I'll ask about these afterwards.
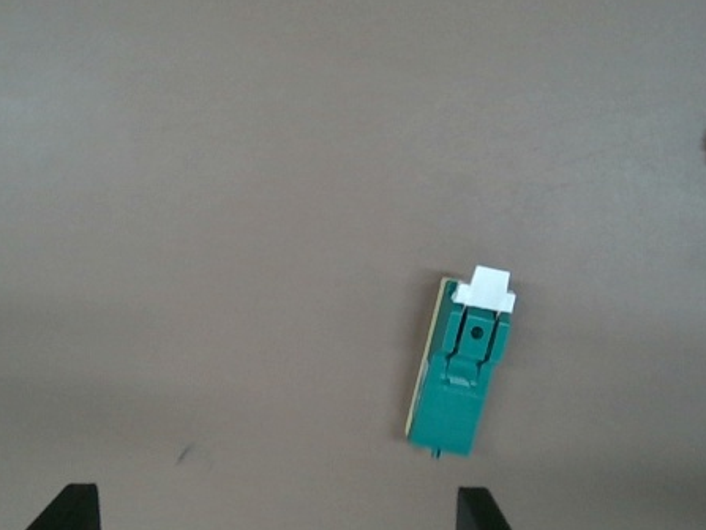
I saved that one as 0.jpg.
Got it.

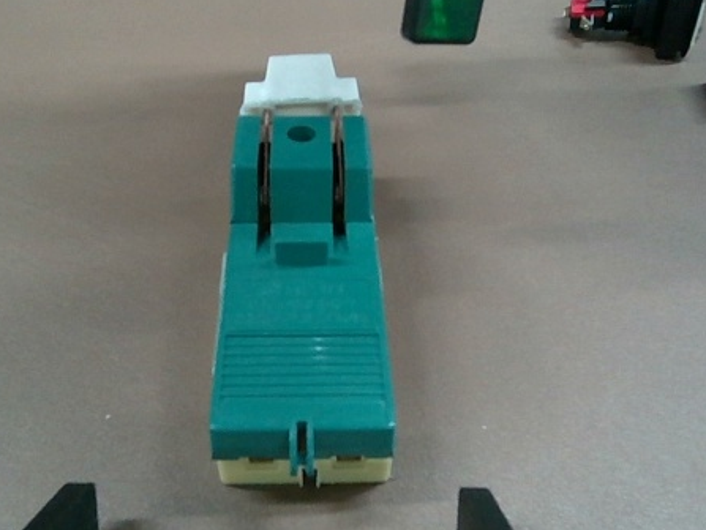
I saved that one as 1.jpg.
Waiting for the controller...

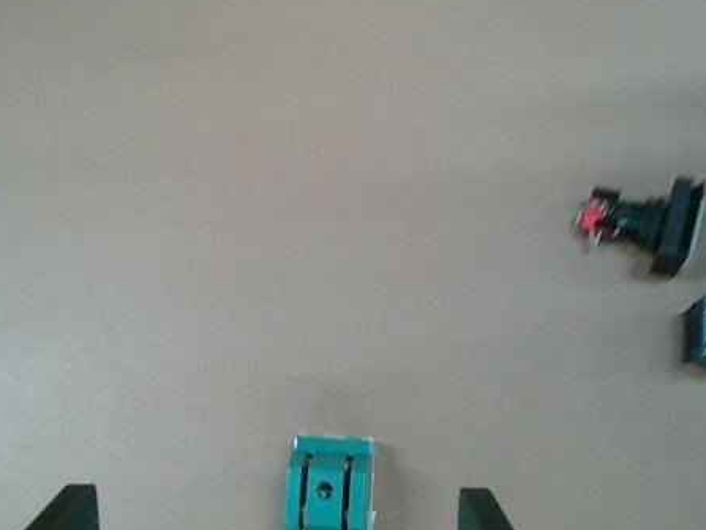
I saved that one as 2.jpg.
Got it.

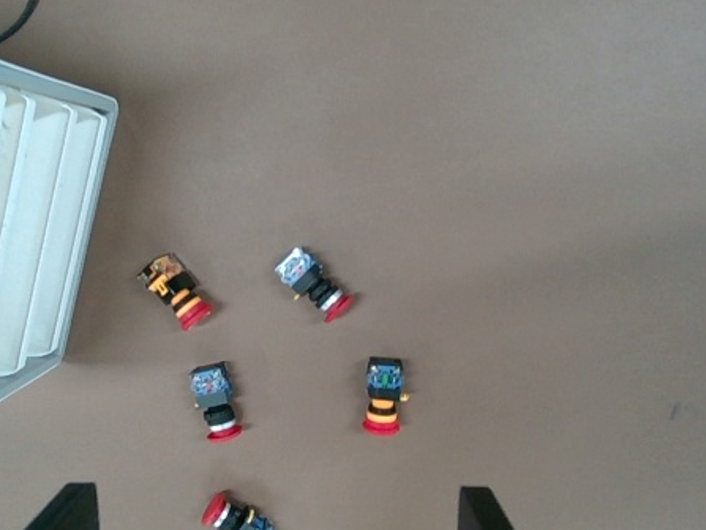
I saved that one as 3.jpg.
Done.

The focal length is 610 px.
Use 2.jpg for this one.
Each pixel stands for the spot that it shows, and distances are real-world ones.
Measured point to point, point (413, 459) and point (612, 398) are 11.8cm apart.
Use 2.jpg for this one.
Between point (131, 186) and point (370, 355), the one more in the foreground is point (370, 355).
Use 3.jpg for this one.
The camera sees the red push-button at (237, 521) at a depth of 64.7cm.
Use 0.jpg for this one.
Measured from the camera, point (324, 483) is 45.3cm away.
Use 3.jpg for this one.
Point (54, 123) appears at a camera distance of 50.4cm.
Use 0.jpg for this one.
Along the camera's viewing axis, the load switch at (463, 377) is 41.8cm out.
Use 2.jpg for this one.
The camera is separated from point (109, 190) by 42.8cm.
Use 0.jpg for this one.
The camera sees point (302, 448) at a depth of 45.1cm.
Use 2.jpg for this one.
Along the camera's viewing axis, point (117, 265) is 40.6cm out.
